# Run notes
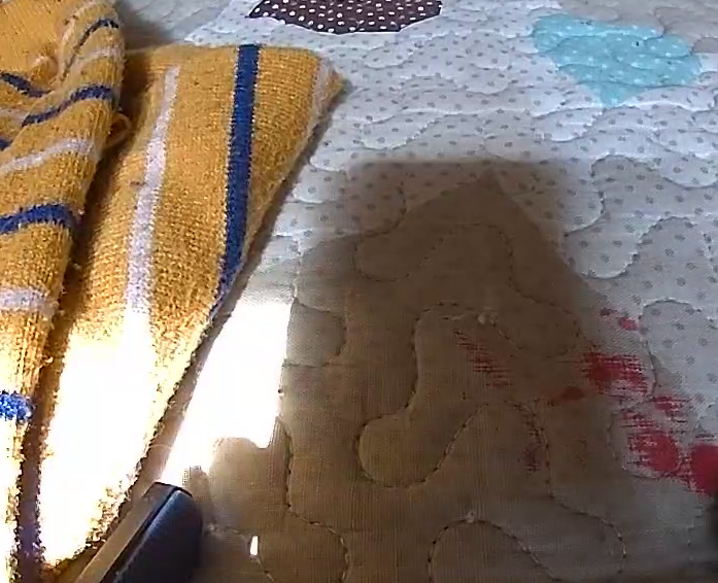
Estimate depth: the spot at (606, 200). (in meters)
0.142 m

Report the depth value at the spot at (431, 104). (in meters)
0.176 m

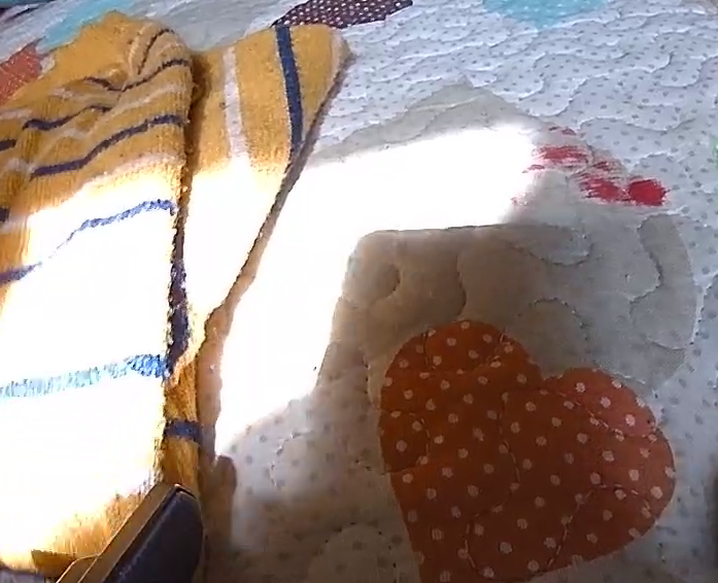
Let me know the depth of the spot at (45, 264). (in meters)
0.150 m

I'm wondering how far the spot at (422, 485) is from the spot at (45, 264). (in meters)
0.109 m

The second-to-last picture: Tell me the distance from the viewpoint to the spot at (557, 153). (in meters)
0.155 m

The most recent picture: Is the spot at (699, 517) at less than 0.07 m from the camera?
no

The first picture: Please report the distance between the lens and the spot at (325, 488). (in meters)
0.110 m

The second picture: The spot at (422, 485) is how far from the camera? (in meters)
0.113 m

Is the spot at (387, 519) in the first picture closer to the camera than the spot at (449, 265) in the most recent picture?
yes

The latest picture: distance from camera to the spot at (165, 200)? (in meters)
0.156 m

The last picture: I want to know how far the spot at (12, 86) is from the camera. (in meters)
0.417 m

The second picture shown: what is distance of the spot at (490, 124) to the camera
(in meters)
0.191 m

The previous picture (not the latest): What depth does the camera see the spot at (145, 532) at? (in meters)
0.092 m

